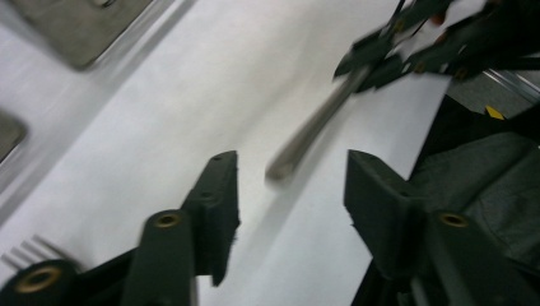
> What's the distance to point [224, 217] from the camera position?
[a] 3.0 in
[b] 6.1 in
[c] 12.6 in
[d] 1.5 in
[a]
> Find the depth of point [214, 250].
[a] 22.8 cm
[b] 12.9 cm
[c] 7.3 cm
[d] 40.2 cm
[c]
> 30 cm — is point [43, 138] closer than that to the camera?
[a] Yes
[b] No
[a]
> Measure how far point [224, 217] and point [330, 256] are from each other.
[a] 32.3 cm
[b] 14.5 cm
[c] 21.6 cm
[b]
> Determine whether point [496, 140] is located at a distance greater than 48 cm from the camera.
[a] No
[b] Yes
[a]
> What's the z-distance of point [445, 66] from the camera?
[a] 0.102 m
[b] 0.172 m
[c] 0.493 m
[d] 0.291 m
[b]
